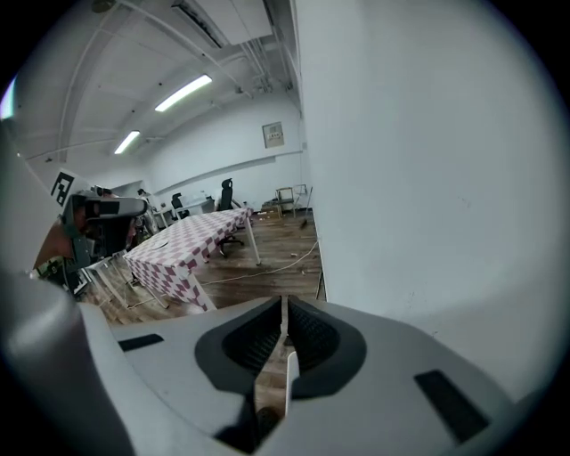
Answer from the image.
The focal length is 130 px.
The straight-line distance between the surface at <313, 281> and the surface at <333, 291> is 520 millimeters.
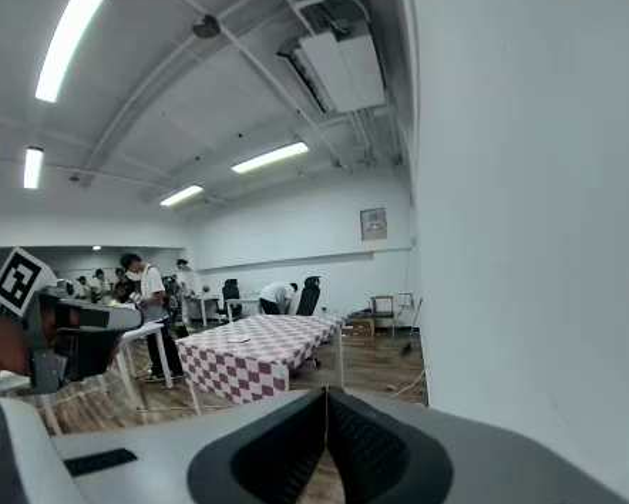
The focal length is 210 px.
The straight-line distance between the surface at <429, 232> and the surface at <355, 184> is 2543 millimeters.
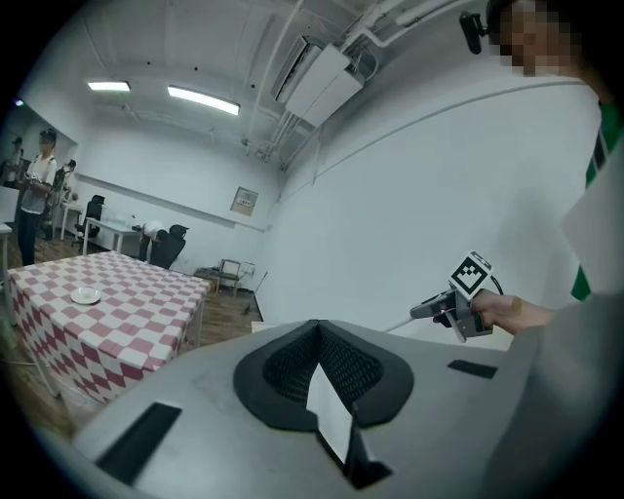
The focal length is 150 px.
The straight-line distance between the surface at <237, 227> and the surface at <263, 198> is 877 millimeters.
